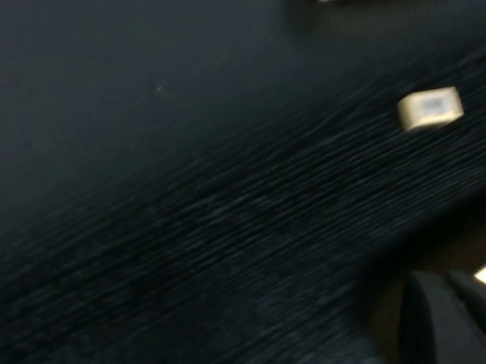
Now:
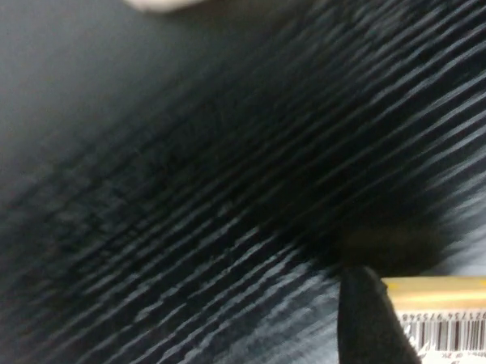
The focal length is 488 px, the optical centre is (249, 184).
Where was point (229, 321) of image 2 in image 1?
on the gripper
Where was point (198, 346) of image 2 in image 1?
on the gripper
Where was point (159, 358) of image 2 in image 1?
on the gripper
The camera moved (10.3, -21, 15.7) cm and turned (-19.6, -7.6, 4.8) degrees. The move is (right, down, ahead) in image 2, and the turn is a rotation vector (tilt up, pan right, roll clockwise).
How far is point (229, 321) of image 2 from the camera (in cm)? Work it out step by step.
Same point in image 1: it moves with the camera, so can't triangulate
Depth: about 8.7 cm
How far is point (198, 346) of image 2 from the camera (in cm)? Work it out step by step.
Same point in image 1: it moves with the camera, so can't triangulate
Depth: about 7.8 cm
